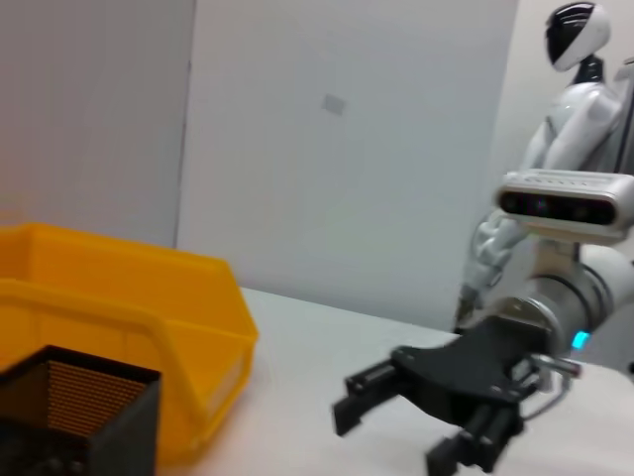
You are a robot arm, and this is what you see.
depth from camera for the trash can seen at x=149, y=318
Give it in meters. The trash can seen at x=149, y=318 sits about 0.380 m away.
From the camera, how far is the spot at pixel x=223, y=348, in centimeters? I'd estimate 50.5 cm.
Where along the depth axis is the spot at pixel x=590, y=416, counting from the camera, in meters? Roughly 0.598 m.
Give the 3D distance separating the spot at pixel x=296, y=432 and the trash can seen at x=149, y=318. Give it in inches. Somewhere around 7.1 in.
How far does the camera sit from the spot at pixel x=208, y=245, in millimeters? Estimated at 835 mm.
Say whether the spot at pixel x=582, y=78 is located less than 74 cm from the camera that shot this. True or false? false
